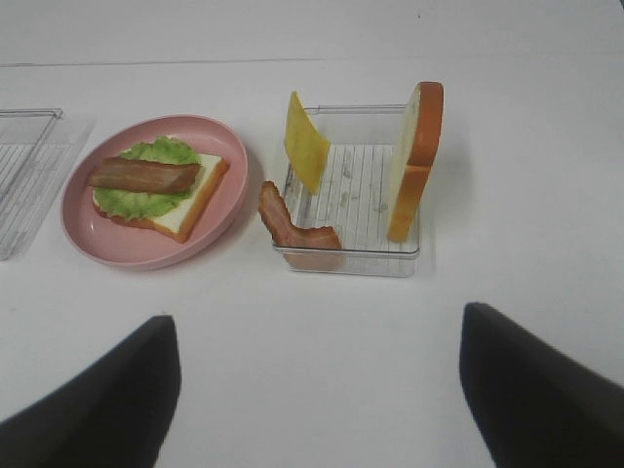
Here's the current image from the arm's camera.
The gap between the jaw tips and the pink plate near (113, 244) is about 442 millimetres.
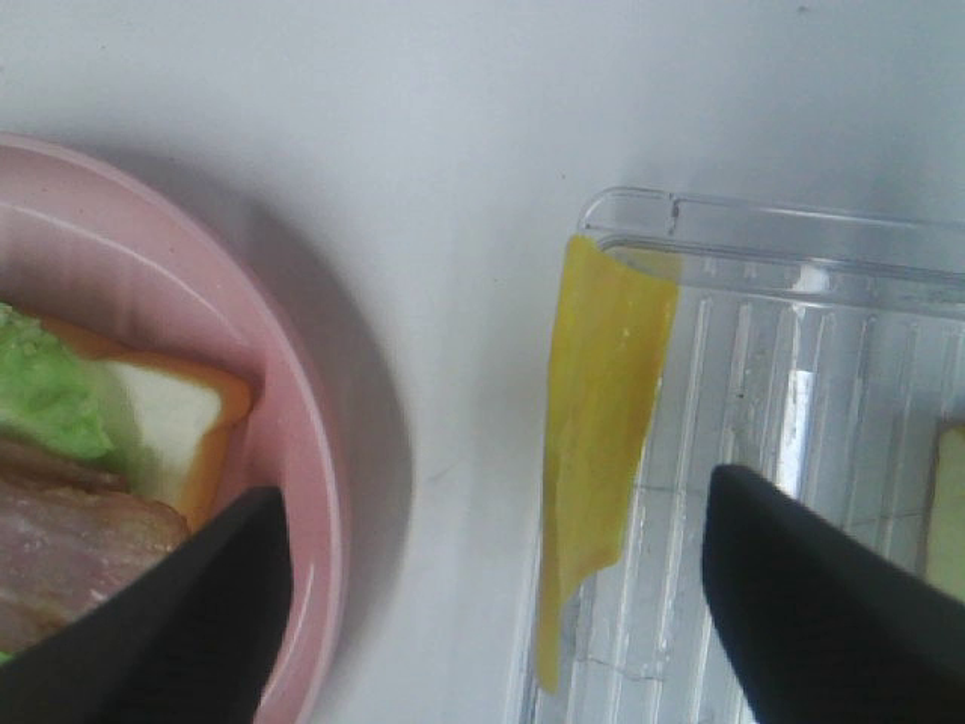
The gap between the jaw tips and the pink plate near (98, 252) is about 155 millimetres.
